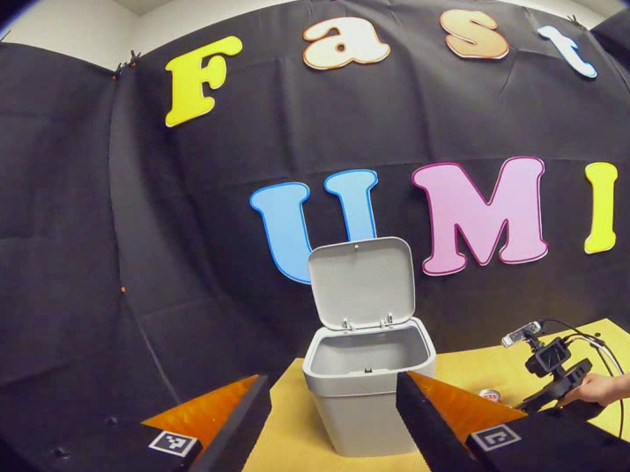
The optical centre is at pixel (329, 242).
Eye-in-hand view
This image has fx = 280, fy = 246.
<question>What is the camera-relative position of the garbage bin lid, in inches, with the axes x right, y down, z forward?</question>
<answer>(2.5, 3.6, 21.1)</answer>
